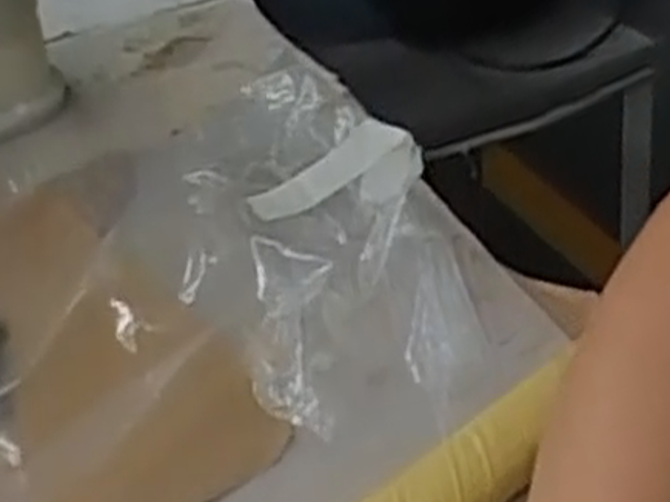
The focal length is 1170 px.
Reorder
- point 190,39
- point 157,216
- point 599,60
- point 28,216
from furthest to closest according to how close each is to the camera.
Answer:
1. point 599,60
2. point 190,39
3. point 28,216
4. point 157,216

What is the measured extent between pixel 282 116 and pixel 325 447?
0.550 ft

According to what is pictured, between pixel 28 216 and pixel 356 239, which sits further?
pixel 28 216

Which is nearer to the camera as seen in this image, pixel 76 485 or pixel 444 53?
pixel 76 485

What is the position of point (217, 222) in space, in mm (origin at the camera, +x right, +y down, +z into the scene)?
(-46, -11, 457)

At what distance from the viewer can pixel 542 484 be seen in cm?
31.5

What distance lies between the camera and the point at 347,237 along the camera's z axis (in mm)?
442

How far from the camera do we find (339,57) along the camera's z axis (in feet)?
3.348

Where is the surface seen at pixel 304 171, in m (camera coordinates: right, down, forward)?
(-0.013, -0.032, 0.474)

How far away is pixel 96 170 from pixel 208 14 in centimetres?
20.4

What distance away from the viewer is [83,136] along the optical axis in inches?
22.87

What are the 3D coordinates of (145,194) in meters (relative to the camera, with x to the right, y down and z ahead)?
(-0.081, -0.024, 0.500)

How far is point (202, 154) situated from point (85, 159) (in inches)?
3.57

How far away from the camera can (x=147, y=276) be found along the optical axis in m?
0.442

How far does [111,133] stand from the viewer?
0.582 meters

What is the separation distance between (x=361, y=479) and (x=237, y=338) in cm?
6.7

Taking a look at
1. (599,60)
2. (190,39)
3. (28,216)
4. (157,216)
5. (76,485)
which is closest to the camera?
(76,485)

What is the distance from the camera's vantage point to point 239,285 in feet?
1.418

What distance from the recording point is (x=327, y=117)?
19.36 inches

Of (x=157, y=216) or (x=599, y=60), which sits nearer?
(x=157, y=216)

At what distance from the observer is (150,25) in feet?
2.337

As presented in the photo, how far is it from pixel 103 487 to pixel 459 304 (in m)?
0.145

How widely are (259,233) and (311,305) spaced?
0.043 m
